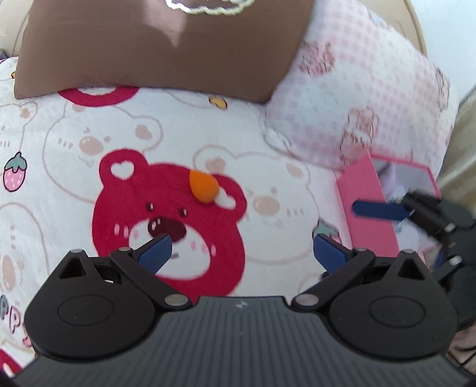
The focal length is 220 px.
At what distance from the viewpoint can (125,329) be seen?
0.04 m

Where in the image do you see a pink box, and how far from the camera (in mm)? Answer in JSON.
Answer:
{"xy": [363, 186], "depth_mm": 361}

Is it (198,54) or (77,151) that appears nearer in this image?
(77,151)

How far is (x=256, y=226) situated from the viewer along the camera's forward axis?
338 millimetres

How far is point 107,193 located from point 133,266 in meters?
0.26

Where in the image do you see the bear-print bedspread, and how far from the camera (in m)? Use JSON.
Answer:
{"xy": [74, 140], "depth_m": 0.296}

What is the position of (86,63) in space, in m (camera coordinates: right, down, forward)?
(-0.290, -0.227, 0.298)

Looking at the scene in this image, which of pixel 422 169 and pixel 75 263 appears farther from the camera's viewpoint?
pixel 422 169

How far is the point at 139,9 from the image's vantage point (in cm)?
25.9

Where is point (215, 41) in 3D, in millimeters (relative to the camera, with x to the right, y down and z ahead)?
(-44, -248, 328)

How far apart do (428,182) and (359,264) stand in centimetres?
57.0

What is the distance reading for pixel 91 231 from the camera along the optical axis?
247mm

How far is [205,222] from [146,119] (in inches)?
8.30

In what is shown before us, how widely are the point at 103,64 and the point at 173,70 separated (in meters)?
0.14

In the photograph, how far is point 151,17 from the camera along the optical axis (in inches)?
10.78

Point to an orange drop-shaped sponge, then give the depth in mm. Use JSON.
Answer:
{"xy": [203, 186], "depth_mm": 309}

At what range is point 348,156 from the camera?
17.14 inches

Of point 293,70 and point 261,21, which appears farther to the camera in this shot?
point 293,70

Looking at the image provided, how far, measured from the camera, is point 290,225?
1.173ft

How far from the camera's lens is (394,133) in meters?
0.43
